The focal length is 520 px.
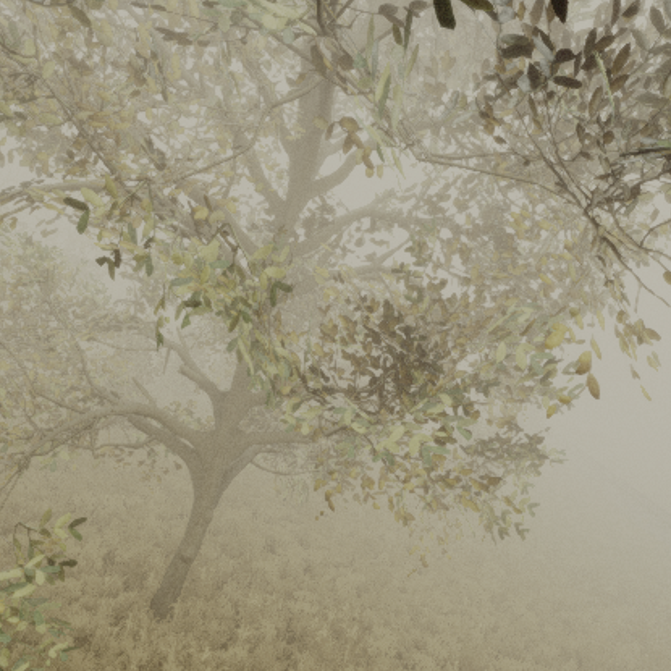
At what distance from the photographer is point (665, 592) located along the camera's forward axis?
692 inches

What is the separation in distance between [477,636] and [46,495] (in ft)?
32.8

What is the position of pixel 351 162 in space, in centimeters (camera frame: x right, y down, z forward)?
(27, -267, 822)

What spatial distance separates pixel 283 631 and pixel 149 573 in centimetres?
277

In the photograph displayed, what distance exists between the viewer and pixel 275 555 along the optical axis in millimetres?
12045

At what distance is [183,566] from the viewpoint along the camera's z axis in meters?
8.66

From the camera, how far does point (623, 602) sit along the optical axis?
15382 millimetres

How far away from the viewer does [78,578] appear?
358 inches

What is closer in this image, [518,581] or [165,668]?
[165,668]

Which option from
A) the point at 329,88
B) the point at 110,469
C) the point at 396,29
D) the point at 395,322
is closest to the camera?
the point at 396,29

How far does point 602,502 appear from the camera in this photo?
30.0 m

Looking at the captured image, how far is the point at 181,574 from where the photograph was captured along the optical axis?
342 inches

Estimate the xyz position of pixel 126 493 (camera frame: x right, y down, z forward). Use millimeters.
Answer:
(-5061, 3899, 12581)

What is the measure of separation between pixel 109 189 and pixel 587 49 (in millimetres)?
2951

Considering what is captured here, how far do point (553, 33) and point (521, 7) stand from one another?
471 cm

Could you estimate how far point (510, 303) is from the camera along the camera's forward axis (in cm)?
517

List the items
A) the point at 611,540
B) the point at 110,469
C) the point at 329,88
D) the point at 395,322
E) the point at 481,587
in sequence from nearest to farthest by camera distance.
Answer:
the point at 395,322 → the point at 329,88 → the point at 481,587 → the point at 110,469 → the point at 611,540

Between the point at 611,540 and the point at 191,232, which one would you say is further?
the point at 611,540

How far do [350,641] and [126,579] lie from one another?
4386 mm

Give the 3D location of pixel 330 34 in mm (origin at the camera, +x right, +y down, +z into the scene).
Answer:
(-31, -2401, 4293)

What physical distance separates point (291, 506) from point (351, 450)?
12.0 m

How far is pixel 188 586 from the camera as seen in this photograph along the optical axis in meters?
9.55

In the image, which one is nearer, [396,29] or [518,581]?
[396,29]
